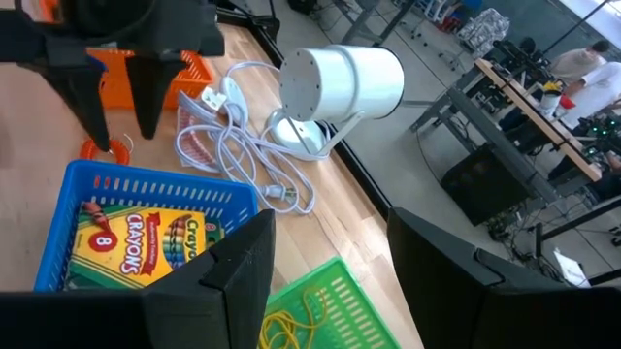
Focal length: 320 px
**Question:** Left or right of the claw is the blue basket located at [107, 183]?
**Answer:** left

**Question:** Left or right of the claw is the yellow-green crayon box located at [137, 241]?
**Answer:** left

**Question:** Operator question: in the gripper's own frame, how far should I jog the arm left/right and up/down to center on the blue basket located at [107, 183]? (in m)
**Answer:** left: 0.175 and down: 0.042

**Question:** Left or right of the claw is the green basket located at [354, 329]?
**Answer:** right

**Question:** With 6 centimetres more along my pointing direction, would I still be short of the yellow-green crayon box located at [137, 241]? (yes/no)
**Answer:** Yes.

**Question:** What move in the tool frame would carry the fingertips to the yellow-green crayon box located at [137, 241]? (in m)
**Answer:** left: 0.146, down: 0.082 and forward: 0.116

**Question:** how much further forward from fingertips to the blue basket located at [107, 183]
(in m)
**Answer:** 0.139

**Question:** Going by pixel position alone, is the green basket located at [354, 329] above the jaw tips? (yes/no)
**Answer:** No.

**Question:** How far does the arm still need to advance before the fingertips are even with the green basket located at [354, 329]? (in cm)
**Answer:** 14.8

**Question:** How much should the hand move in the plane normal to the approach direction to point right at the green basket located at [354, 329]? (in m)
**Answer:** right: 0.034 and down: 0.204

